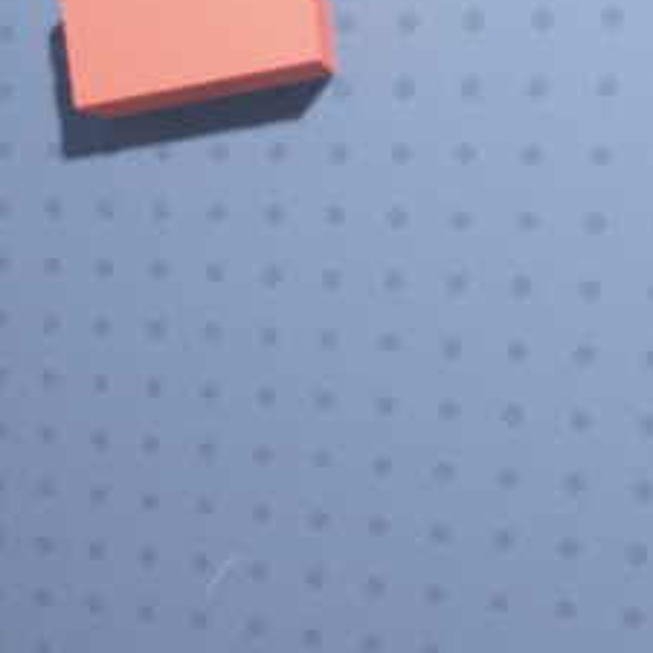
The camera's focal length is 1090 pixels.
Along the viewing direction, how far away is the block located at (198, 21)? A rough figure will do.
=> around 34 cm
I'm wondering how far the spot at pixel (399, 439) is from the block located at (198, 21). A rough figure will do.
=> around 15 cm
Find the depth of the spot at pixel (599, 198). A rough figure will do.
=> around 34 cm
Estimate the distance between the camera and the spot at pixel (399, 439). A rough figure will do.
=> around 36 cm
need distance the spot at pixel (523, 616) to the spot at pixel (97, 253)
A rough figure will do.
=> around 19 cm
